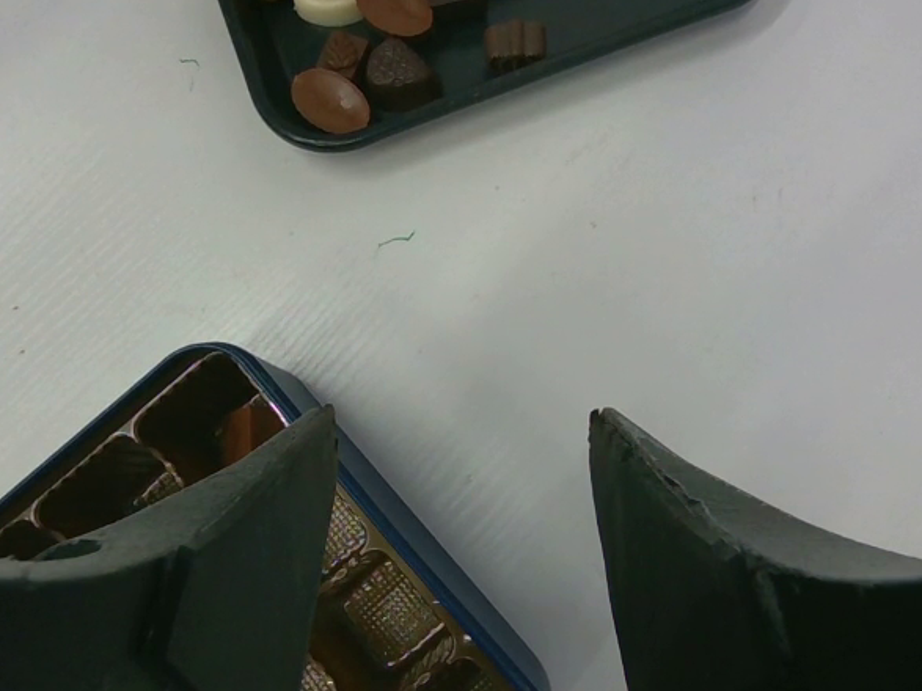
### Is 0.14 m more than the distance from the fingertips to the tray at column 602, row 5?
No

